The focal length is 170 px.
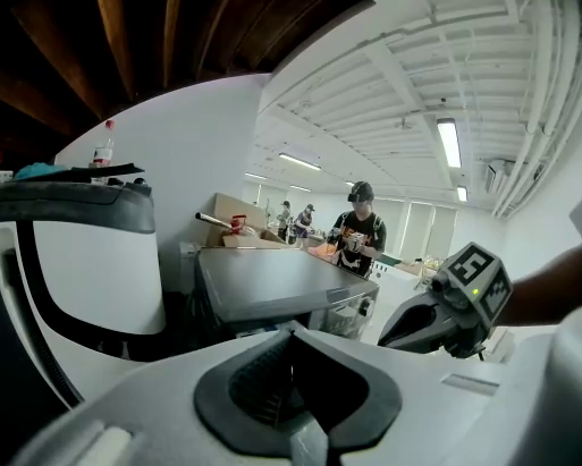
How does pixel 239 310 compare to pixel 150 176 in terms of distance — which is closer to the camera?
pixel 239 310

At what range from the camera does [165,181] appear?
4.164 ft

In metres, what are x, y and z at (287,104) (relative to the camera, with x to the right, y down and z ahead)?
(-0.046, -1.900, 2.235)

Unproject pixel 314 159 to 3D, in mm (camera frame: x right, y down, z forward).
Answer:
(633, -1977, 4407)

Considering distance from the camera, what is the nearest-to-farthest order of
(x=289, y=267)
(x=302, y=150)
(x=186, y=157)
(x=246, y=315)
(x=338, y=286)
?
(x=246, y=315) < (x=338, y=286) < (x=289, y=267) < (x=186, y=157) < (x=302, y=150)

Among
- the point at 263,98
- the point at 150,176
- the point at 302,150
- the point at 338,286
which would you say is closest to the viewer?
the point at 338,286

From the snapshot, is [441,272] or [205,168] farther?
[205,168]

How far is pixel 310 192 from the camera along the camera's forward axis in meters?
5.997

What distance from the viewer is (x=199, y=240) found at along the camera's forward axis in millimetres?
1566

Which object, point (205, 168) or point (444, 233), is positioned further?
point (444, 233)

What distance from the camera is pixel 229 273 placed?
1.635ft

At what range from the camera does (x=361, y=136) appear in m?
2.727

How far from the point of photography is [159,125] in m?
1.100

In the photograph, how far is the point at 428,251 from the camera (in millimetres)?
4448

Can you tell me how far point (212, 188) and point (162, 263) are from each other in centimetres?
86.5

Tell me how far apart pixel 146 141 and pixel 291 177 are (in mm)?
4900

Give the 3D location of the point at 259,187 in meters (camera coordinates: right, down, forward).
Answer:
(-1.096, -1.585, 5.832)

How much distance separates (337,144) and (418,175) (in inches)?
83.61

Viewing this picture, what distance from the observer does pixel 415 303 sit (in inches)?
8.71

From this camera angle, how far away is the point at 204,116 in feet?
4.294

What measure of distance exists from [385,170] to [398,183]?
0.899 meters

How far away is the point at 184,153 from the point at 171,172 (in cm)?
20.2

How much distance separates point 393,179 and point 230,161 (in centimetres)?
456.7
